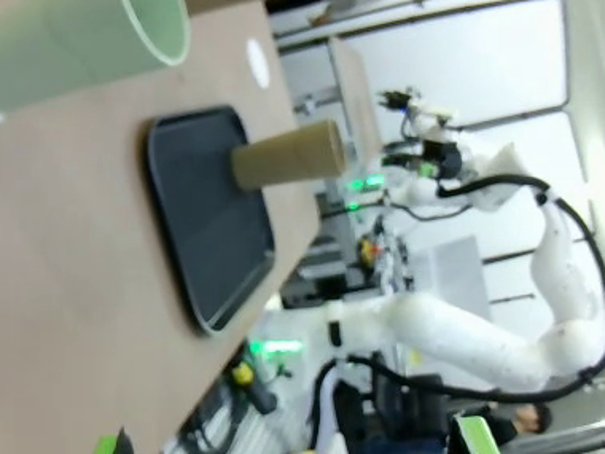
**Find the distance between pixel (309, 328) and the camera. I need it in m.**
About 1.191 m from the camera.

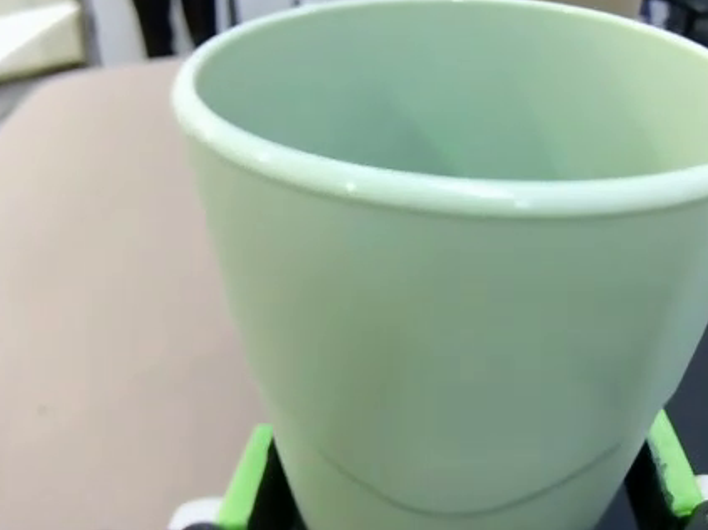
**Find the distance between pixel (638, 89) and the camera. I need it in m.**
About 0.100 m from the camera.

